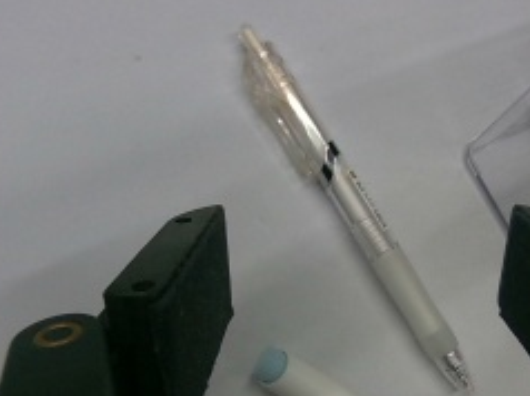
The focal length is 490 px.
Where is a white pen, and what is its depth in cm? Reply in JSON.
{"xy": [312, 152], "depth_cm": 17.2}
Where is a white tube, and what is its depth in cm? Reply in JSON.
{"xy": [288, 377], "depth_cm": 14.5}
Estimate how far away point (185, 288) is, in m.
0.082
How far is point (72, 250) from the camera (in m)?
0.149
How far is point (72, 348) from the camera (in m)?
0.070
